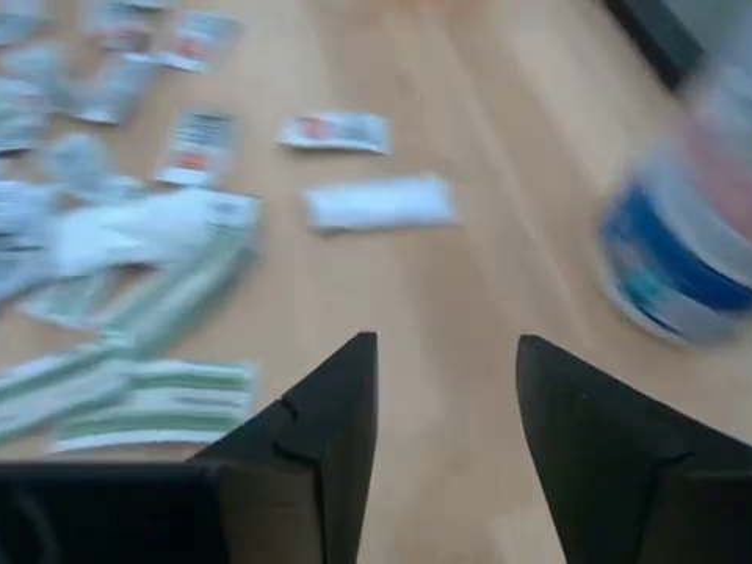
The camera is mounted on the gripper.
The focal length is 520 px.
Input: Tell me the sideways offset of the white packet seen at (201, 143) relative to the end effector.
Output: left by 13 cm
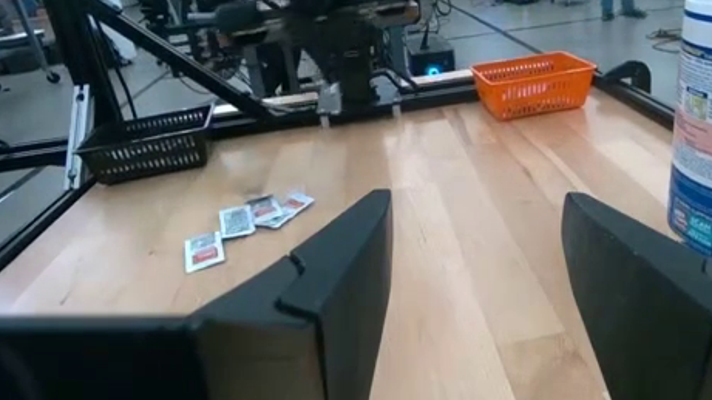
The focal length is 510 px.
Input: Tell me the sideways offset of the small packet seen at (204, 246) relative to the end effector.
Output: left by 22 cm
